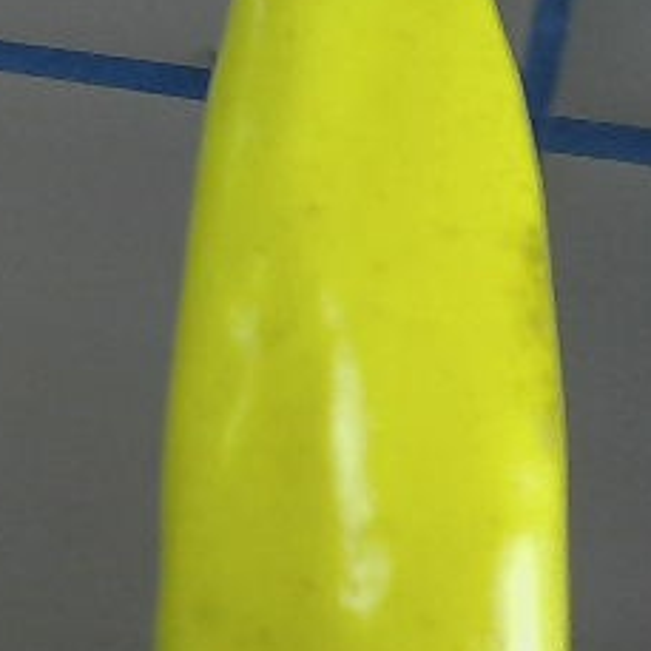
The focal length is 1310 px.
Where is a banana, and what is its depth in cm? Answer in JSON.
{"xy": [365, 626], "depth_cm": 11.2}
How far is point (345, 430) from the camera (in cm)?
11.9
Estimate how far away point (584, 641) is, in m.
0.324
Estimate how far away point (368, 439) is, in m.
0.118
